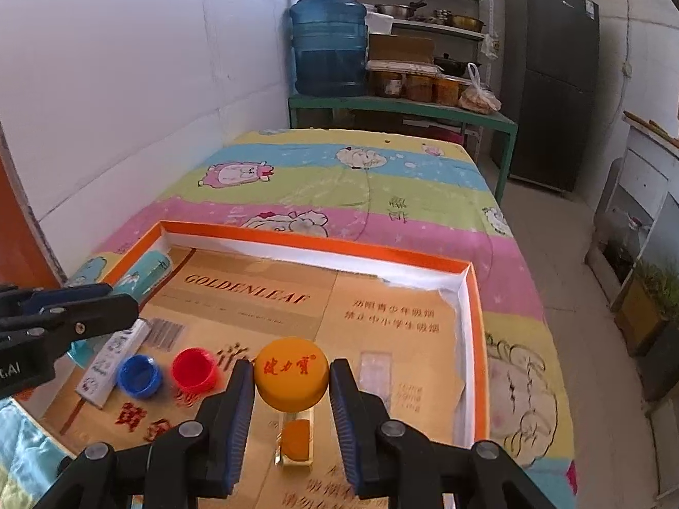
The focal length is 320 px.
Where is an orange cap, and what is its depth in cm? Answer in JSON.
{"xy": [289, 369], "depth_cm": 11.7}
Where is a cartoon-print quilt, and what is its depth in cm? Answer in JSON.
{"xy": [389, 190], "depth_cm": 39.1}
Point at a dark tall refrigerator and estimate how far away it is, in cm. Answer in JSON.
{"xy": [530, 99], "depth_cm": 123.2}
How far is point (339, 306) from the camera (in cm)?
24.1
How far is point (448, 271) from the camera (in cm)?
23.4
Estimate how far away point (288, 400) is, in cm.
11.1
